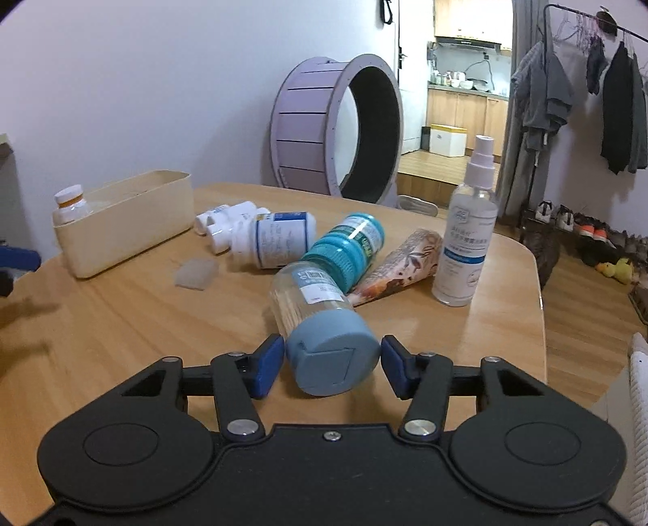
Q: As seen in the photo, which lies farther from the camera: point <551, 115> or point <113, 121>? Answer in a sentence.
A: The farther one is point <551, 115>.
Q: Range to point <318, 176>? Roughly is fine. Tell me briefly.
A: Maybe 1115 mm.
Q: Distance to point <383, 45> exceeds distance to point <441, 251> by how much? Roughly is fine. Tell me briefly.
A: by 1588 mm
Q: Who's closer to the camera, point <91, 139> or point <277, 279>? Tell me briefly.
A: Point <277, 279>, it seems.
